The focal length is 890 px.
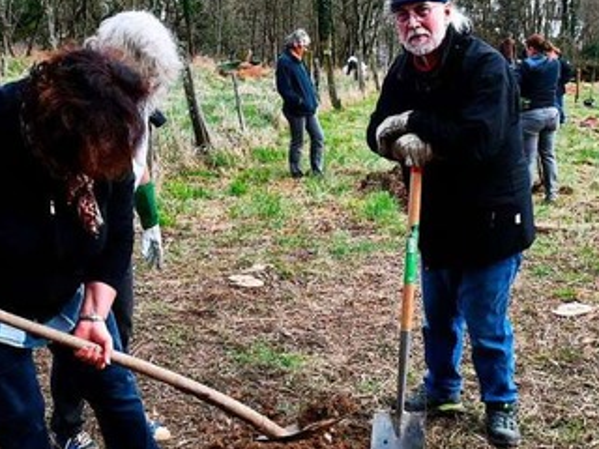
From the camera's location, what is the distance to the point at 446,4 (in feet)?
13.9

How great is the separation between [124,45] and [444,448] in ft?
8.16

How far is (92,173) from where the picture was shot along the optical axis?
290 cm

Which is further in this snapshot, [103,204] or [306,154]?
[306,154]

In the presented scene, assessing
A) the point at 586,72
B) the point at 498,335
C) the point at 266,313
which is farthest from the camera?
the point at 586,72

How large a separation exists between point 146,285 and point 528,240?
3.30 metres

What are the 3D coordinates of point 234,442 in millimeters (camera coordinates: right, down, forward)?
(-324, 1096, 4408)

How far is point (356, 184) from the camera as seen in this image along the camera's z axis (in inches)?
425

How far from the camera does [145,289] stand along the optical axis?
670cm

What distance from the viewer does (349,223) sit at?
899cm

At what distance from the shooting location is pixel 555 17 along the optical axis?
34.3 metres

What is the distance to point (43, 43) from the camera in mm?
29347

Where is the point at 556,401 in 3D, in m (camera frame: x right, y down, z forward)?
(1.42, 0.98, 5.02)

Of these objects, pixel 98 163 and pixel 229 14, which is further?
pixel 229 14

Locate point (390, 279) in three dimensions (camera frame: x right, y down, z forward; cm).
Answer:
(72, 44, 718)

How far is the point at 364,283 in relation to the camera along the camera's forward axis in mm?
7076

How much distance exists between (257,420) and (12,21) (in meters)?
26.5

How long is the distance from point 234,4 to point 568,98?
14.8m

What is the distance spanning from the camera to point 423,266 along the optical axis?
15.4ft

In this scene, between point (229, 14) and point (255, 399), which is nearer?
point (255, 399)

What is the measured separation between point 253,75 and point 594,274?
20.6m

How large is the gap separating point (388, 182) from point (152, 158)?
2977 mm

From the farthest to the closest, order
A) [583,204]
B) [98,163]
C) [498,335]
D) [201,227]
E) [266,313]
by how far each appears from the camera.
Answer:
[583,204] → [201,227] → [266,313] → [498,335] → [98,163]
